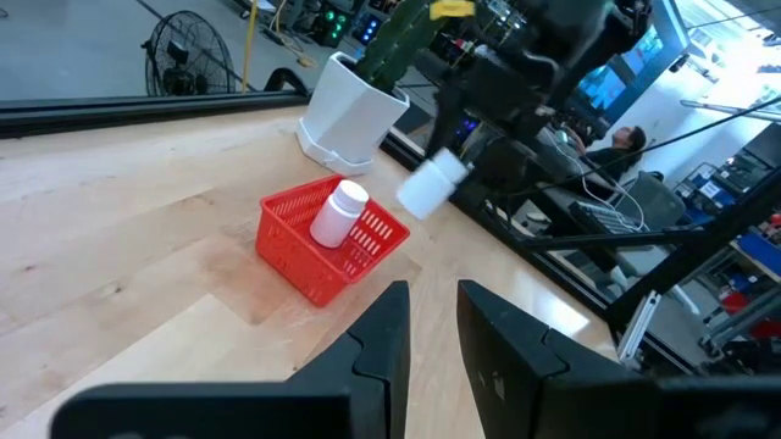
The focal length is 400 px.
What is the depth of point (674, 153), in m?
4.401
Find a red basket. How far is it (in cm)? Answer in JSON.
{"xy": [321, 268], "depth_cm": 35.1}
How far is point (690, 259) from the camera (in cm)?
69.8
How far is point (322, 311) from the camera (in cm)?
37.4
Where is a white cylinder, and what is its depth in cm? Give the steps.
Pixel: (339, 212)
Edges: (319, 243), (358, 185)
Size in pixels = √((358 - 319)² + (243 - 185)²) = 70 px
Real size ≈ 7.7 cm
Depth = focal length · real size / size in pixels = 400 · 7.7 / 70 = 44.0 cm
